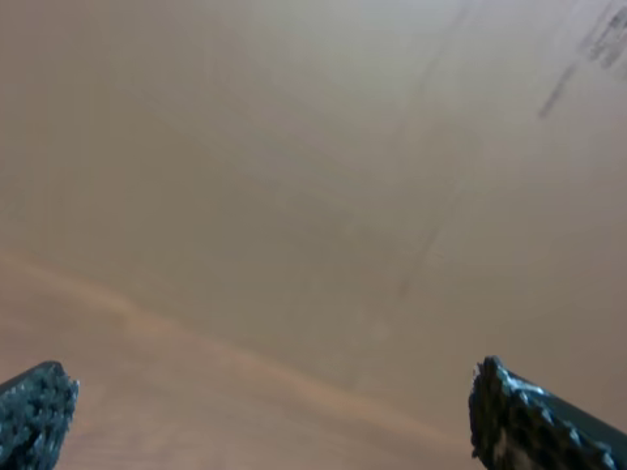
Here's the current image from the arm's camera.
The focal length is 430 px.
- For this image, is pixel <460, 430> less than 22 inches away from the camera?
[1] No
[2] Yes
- 1
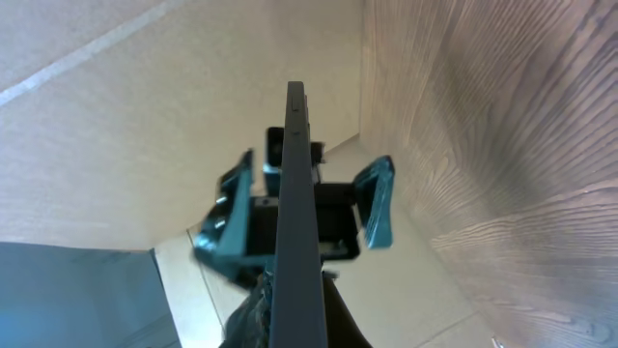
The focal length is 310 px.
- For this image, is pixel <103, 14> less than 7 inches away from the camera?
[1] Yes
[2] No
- 2
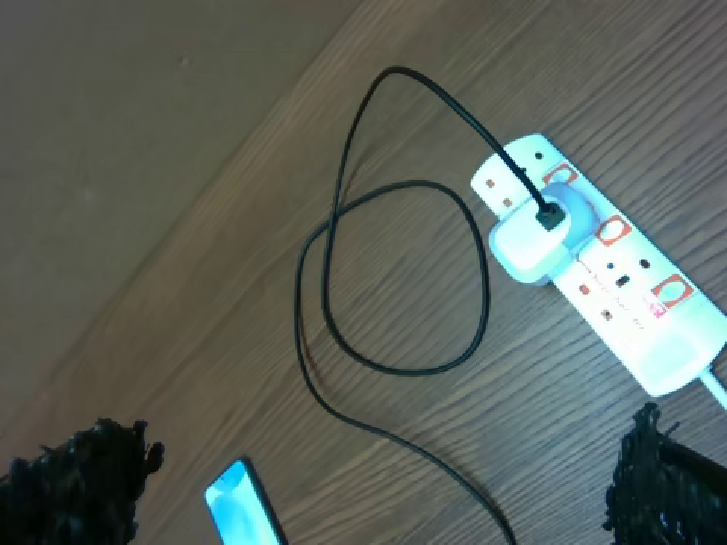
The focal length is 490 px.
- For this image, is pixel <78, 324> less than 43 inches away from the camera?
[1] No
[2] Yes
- 2
